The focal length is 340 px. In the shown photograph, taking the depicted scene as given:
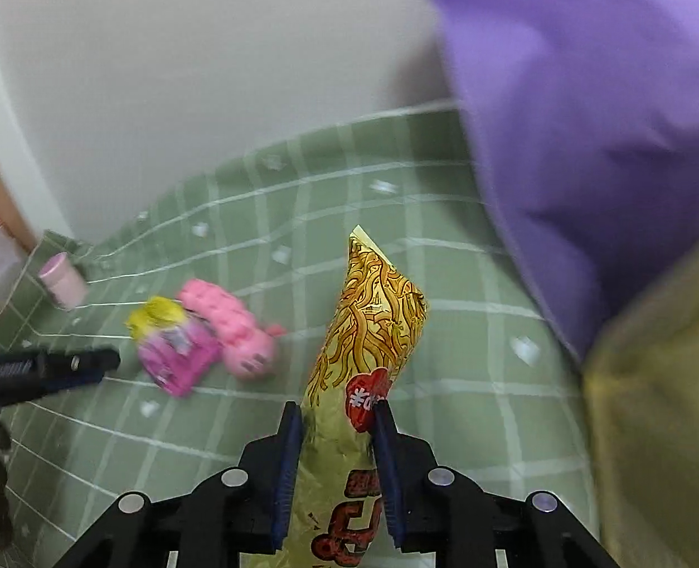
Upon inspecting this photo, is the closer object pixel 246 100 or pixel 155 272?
pixel 246 100

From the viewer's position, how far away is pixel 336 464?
0.351 ft

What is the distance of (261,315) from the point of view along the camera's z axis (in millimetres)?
263

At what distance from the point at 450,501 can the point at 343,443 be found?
0.053 meters

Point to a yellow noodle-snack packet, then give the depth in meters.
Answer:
(368, 353), 0.128 meters

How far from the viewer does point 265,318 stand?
26.0 cm

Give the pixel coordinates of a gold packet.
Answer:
(680,443)

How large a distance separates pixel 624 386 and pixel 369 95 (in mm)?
302

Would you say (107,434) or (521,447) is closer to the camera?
(521,447)

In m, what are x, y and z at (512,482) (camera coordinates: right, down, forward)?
(0.084, 0.096, 0.138)

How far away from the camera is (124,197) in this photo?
1.246 ft

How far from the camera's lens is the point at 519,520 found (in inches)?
2.35

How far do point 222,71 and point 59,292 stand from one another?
353 millimetres

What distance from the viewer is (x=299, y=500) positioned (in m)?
0.103

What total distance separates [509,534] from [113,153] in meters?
0.487

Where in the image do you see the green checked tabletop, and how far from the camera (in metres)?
(446,399), 0.176 metres

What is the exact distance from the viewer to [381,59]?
0.259 m

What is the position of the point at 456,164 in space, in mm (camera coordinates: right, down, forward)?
(91, -103, 273)

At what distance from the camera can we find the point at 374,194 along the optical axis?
275 mm

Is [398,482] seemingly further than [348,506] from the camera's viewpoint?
No

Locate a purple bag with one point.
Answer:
(613, 119)
